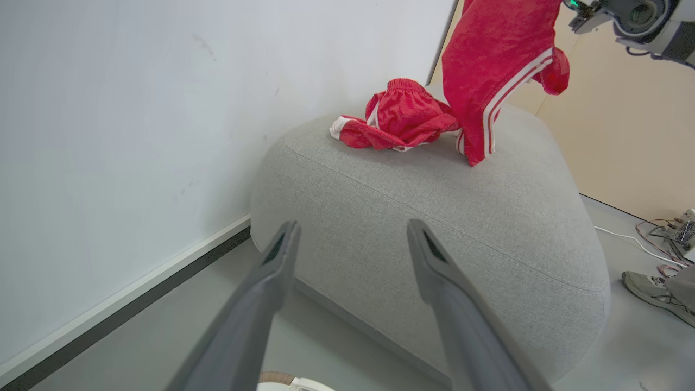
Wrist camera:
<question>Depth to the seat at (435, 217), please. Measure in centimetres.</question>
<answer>34.6</answer>
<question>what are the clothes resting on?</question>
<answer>They're on a rounded grey fabric seat that looks like a pouf or beanbag.</answer>
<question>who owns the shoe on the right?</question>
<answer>can't tell from the photo</answer>
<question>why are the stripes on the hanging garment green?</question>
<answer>They aren't green, the stripes on it are white.</answer>
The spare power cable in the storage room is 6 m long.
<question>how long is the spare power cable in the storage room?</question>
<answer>The spare power cable is 6 m long.</answer>
